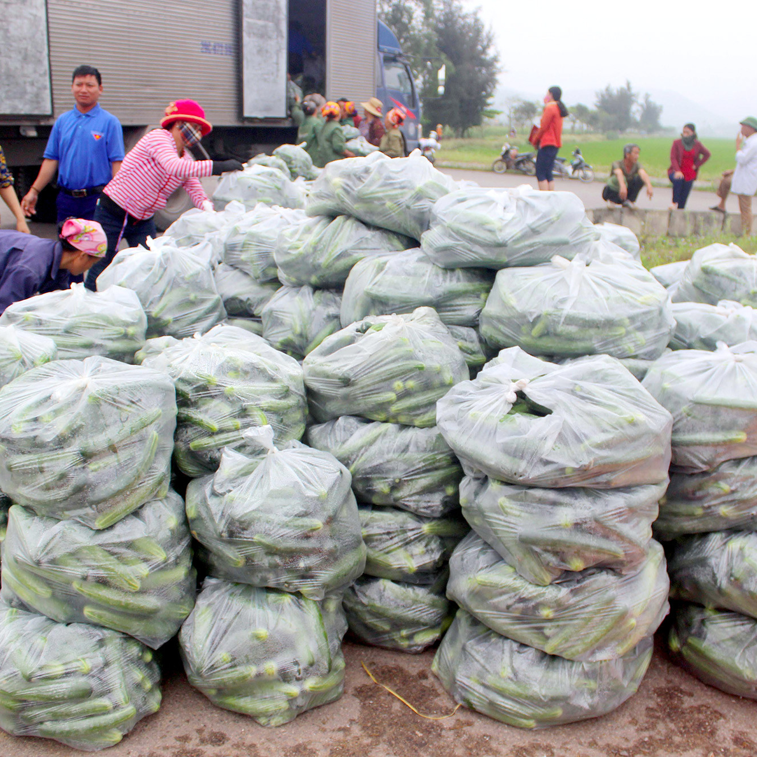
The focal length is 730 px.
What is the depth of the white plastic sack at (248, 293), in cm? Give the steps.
Edge pixels: (217, 266), (278, 288)
Physical size ≈ 32.1 cm
Size in the image = √((278 - 217)² + (288 - 266)²) = 65 px
Depth = focal length · physical size / size in the image = 730 · 32.1 / 65 = 360.5 cm
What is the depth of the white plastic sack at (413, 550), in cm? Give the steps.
Edge pixels: (359, 514), (470, 528)
Physical size ≈ 38.4 cm
Size in the image = √((470 - 359)² + (528 - 514)²) = 112 px
Depth = focal length · physical size / size in the image = 730 · 38.4 / 112 = 250.3 cm
